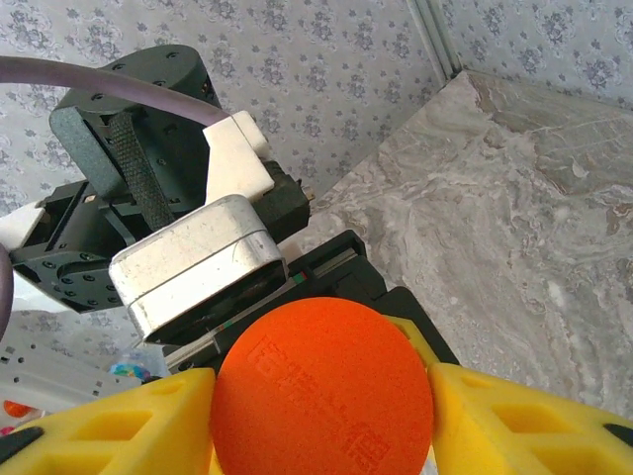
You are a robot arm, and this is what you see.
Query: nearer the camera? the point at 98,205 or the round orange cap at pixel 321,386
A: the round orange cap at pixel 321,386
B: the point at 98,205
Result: A: the round orange cap at pixel 321,386
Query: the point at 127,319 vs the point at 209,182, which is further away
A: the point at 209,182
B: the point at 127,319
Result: B: the point at 127,319
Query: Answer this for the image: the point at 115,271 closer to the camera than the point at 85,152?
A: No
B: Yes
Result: B: Yes
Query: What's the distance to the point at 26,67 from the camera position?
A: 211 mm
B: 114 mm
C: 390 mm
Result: B: 114 mm
